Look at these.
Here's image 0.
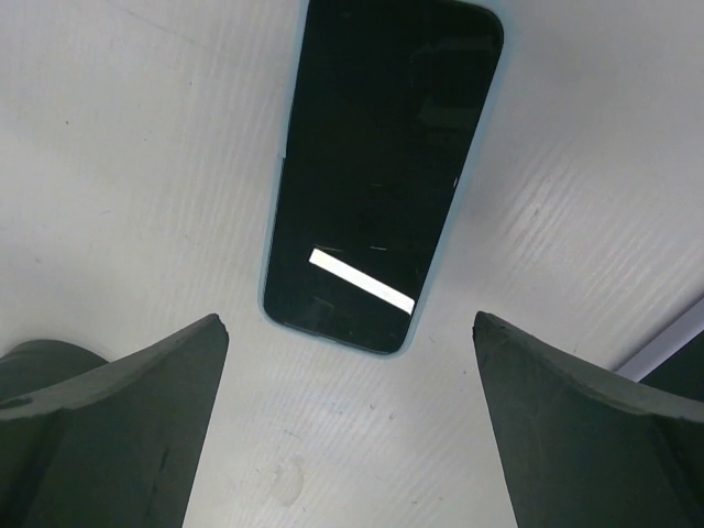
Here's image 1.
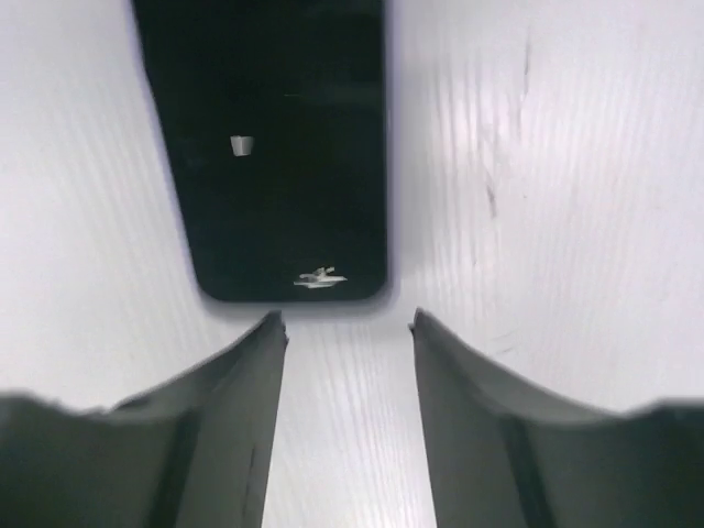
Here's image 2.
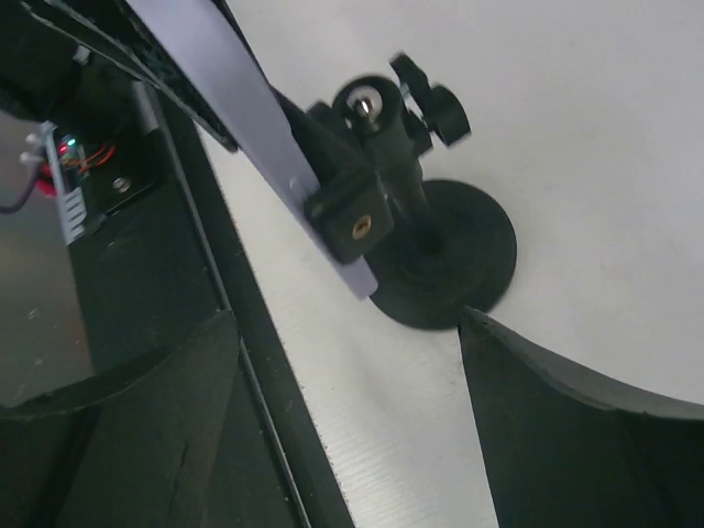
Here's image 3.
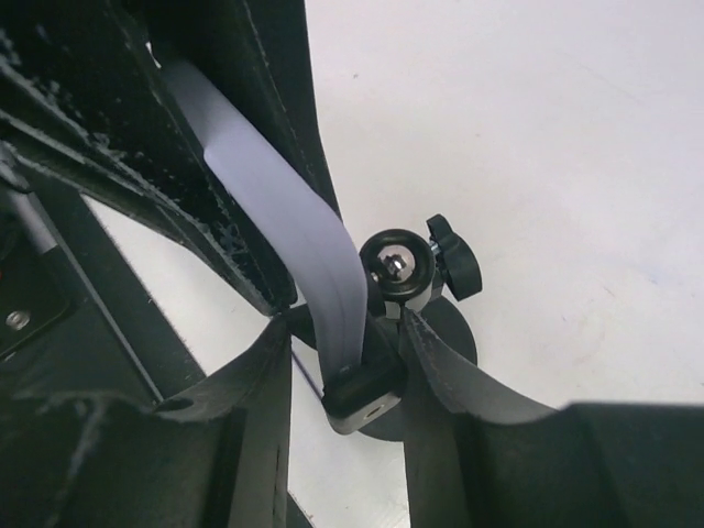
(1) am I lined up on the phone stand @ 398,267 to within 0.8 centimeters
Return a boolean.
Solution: False
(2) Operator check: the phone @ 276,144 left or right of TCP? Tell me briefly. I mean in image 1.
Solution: Left, that's it.
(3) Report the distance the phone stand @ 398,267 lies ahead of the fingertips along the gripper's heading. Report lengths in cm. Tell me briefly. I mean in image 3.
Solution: Close to 2.5 centimeters.
